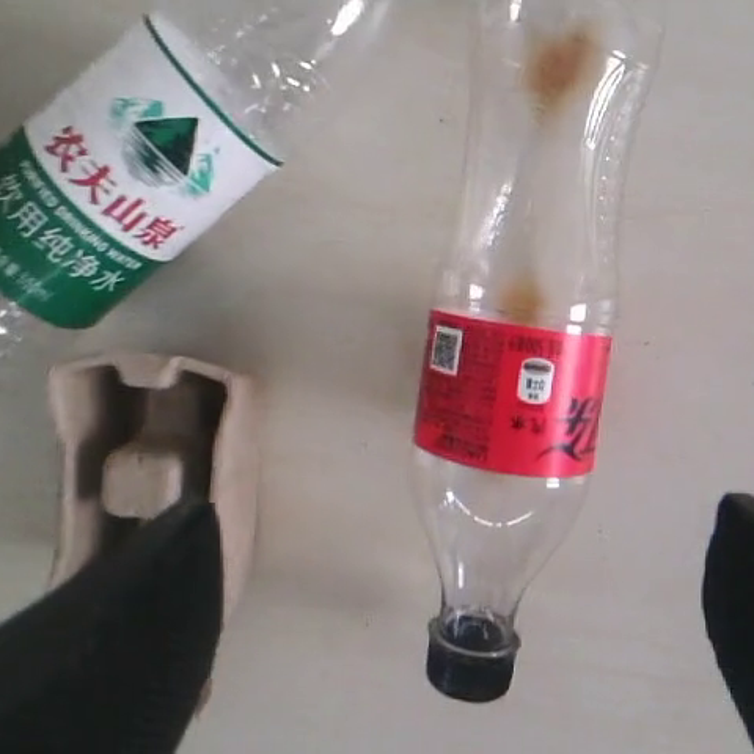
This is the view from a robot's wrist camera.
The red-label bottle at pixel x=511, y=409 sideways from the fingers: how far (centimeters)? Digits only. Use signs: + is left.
-1.5

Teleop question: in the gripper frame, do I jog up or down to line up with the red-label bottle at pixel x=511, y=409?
down

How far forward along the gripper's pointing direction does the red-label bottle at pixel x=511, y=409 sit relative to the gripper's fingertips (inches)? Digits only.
4.3

